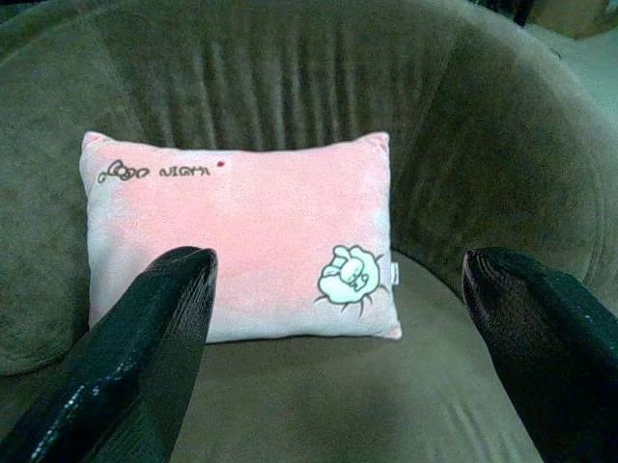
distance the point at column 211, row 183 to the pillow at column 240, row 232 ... 2.8 in
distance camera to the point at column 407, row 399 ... 18.0 in
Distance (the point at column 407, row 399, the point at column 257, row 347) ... 7.5 in
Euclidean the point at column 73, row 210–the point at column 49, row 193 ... 1.4 in
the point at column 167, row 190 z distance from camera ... 18.4 in
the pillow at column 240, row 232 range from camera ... 18.4 in
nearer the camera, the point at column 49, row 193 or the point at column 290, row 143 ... the point at column 49, row 193
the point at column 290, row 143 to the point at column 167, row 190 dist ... 7.8 in
